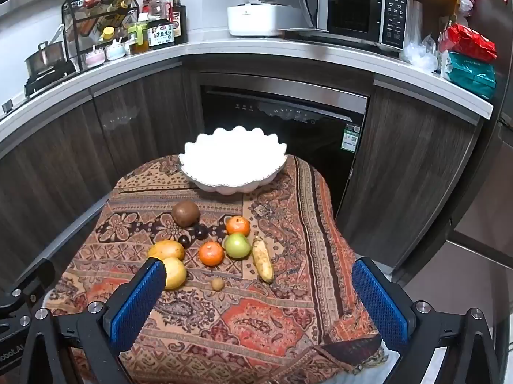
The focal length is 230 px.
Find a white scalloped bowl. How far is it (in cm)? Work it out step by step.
Pixel: (256, 156)
Opposite edges: (180, 166), (285, 155)
Size in pixels = √((285 - 180)² + (166 - 155)²) = 106 px
True size ≈ 27.5 cm
Distance from the camera = focal length × true size / size in pixels = 230 × 27.5 / 106 = 59.7 cm
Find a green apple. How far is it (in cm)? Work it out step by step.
Pixel: (237, 247)
Opposite edges: (230, 235), (243, 257)
Size in pixels = √((243 - 230)² + (257 - 235)²) = 26 px
True size ≈ 4.8 cm
Distance from the camera = focal length × true size / size in pixels = 230 × 4.8 / 26 = 42.5 cm
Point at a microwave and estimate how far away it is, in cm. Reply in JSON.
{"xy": [341, 10], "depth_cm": 54.2}
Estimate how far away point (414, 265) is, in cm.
64.0
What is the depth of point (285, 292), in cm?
36.5
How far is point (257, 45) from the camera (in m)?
0.541
